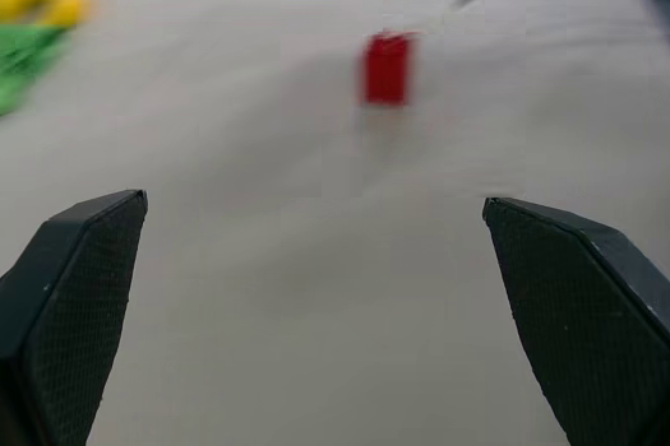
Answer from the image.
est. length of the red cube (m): 0.046
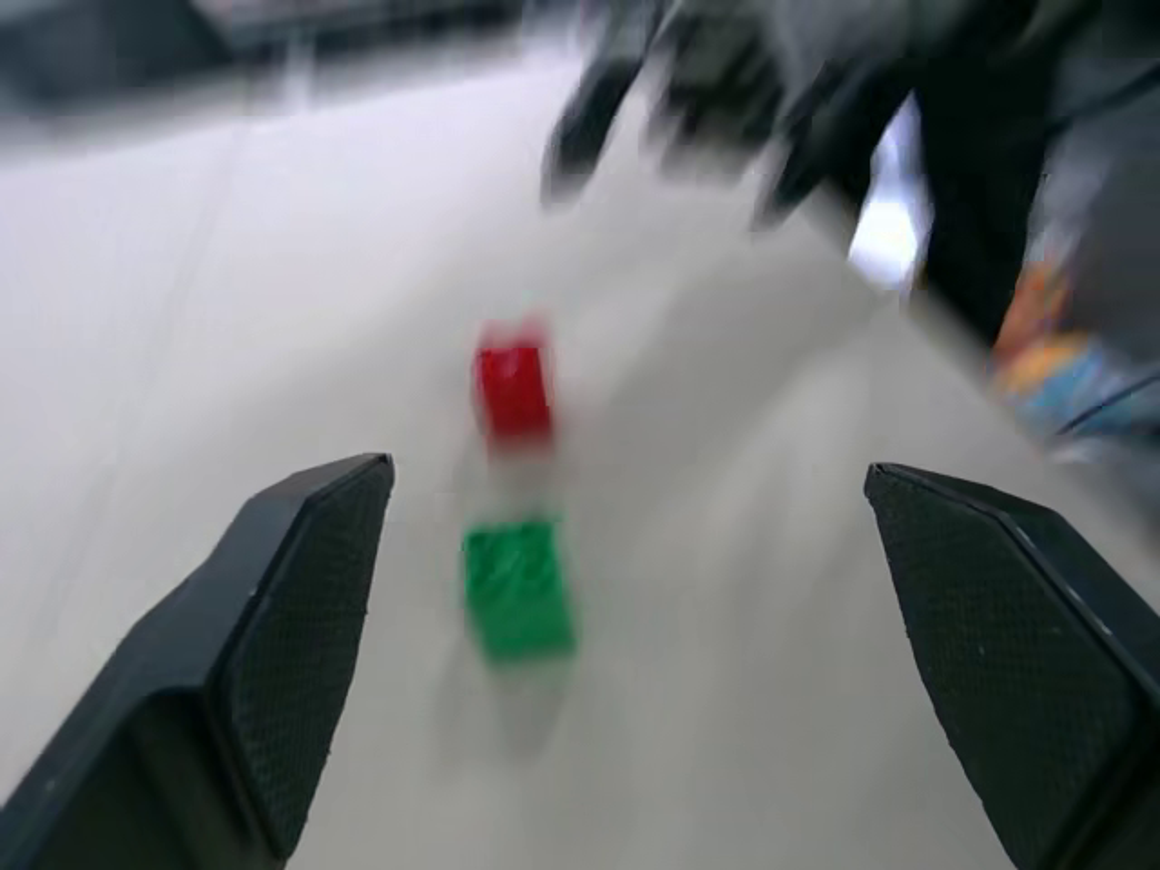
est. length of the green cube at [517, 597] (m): 0.046
